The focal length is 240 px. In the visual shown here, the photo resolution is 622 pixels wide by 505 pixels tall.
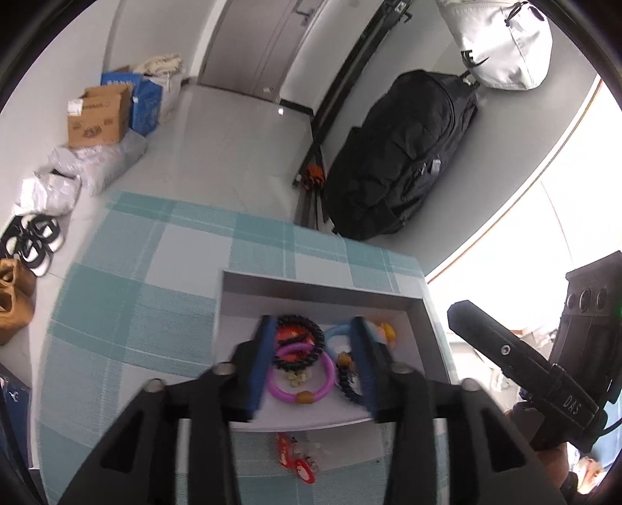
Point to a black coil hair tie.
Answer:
[301,342]

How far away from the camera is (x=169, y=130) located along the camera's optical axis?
1.01 m

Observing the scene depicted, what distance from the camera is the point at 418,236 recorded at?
49.5 centimetres

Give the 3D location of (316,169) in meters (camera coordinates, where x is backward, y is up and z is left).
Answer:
(-1.137, 0.481, -0.029)

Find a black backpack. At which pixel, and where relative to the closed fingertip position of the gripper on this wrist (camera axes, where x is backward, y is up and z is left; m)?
[400, 155], offset (-0.262, 0.241, -0.168)

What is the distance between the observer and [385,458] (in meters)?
0.15

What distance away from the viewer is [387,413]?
0.06 m

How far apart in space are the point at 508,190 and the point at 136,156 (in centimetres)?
121.9

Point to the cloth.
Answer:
(128, 322)

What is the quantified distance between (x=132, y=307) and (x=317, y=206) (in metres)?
0.96

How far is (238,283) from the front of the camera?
15.4cm

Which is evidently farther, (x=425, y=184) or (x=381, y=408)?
(x=425, y=184)

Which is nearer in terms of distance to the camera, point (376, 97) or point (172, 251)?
point (172, 251)

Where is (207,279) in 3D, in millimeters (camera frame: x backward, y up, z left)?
(-199, -12, 92)

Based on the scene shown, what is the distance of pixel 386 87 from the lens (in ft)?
2.24

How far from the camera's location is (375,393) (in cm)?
6.9

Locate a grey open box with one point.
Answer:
(317, 289)

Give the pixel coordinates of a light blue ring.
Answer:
(336, 331)

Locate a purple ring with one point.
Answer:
(301, 388)

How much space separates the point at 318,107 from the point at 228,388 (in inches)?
96.72

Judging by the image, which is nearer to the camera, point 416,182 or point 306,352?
point 306,352

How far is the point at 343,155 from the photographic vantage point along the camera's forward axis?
1.825 feet

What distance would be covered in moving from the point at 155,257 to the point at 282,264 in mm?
129
